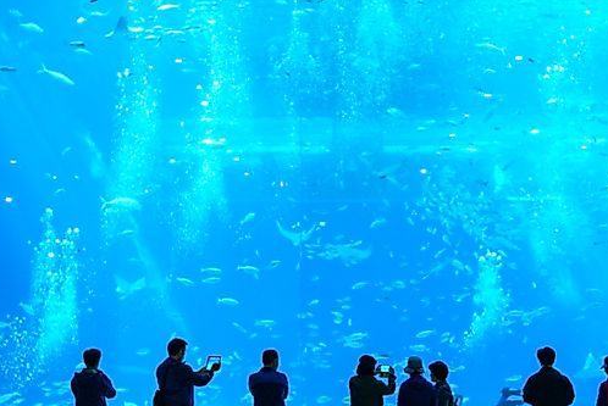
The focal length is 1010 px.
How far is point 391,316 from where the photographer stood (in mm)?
36491

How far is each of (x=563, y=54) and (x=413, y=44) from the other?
8395 mm

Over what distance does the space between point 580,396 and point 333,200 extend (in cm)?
2222

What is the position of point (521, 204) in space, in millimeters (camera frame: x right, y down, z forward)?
(6951, 38, 31996)

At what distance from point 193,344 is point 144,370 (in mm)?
4273

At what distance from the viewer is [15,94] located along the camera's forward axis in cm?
3296

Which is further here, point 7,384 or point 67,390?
point 7,384

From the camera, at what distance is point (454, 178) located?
2963cm

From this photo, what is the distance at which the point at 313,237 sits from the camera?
104ft

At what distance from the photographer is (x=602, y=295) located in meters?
37.6

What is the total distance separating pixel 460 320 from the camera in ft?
117

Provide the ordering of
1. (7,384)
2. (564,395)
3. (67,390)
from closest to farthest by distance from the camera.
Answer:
(564,395), (67,390), (7,384)

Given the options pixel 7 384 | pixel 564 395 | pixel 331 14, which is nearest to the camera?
pixel 564 395

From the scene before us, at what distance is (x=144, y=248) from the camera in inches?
1409

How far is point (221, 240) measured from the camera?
34290 millimetres

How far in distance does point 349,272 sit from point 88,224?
1186 cm

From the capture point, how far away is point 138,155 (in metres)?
28.5

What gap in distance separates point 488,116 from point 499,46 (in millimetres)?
3110

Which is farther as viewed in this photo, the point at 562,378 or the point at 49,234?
the point at 49,234

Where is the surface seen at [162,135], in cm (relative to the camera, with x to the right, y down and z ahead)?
(-402, -192, 2907)

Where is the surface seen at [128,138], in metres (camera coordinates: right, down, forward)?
(-4.85, -1.79, 28.25)

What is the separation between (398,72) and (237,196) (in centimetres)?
964

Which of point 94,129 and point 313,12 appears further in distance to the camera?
point 94,129
